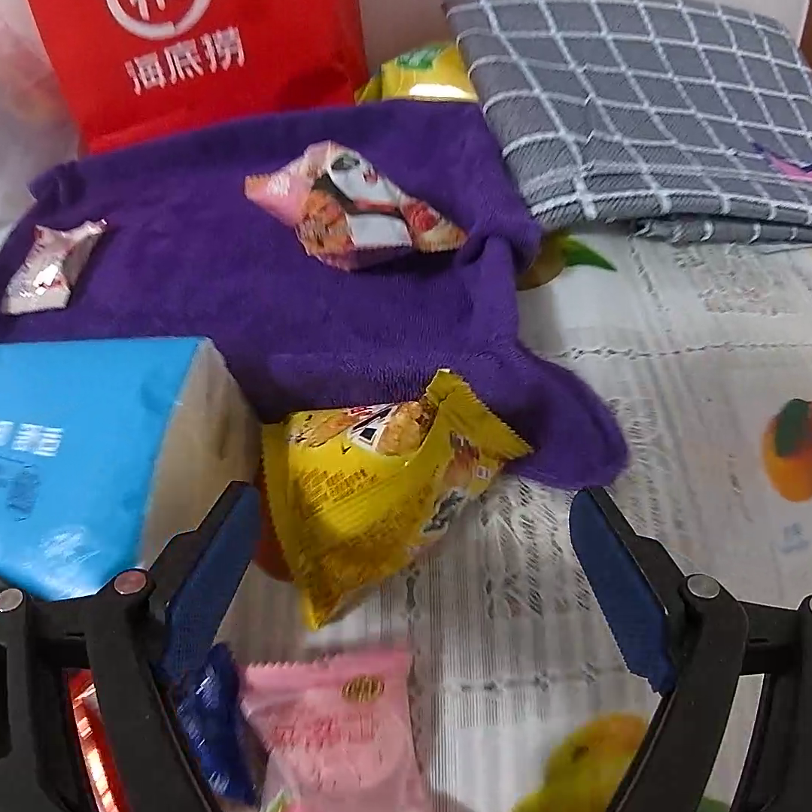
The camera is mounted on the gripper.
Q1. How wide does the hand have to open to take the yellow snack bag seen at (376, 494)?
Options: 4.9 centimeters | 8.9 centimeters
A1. 4.9 centimeters

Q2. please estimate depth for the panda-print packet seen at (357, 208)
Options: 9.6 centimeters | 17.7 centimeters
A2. 17.7 centimeters

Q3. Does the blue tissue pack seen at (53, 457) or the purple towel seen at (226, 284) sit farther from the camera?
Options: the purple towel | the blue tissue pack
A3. the purple towel

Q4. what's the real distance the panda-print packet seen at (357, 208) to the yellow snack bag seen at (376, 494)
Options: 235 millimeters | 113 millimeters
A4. 113 millimeters

